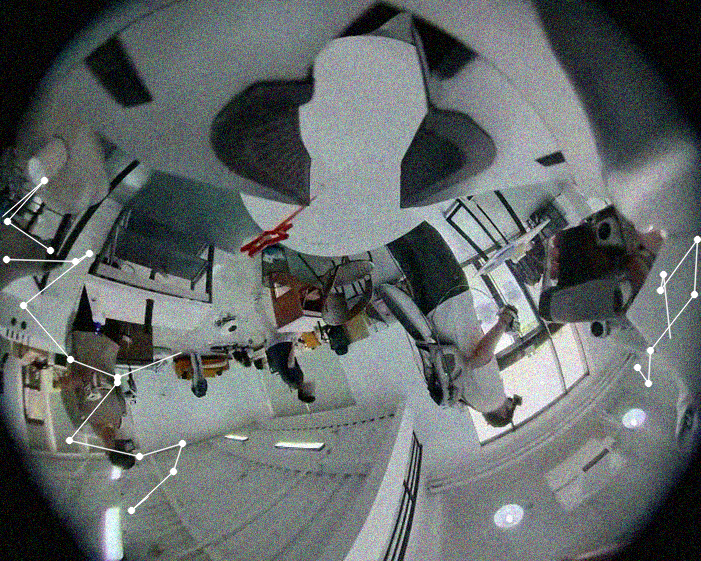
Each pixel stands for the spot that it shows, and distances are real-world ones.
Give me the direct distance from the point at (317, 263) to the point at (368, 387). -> 11.3 feet.
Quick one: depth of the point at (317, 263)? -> 5.6 feet.
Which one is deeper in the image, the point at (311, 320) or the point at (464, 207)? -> The point at (311, 320).
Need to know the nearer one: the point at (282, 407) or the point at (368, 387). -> The point at (368, 387).
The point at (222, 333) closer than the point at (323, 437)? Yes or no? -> Yes.
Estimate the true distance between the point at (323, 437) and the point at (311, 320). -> 11.2 feet.
